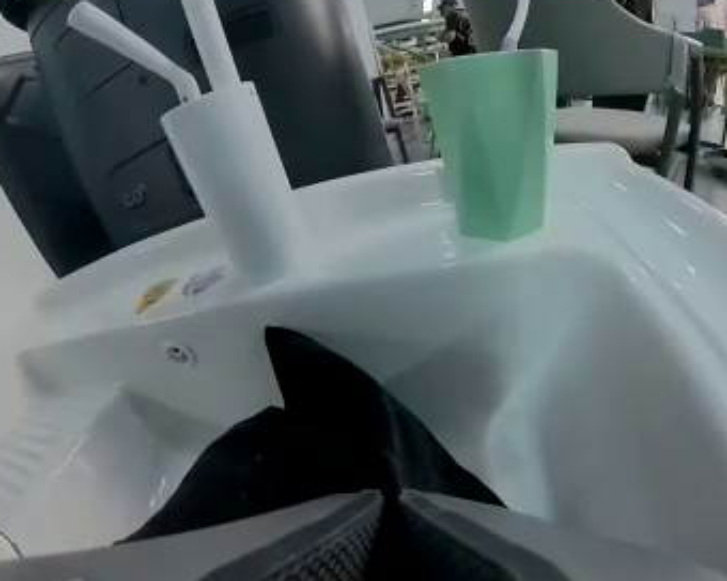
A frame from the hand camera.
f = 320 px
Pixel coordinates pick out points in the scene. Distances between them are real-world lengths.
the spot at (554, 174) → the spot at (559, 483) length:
20.8 centimeters
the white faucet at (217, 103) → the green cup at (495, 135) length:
13.6 centimeters
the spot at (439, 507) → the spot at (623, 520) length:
9.5 centimeters
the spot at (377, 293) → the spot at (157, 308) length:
17.9 centimeters
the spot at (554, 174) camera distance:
20.3 centimeters
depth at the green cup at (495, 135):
13.4 centimeters
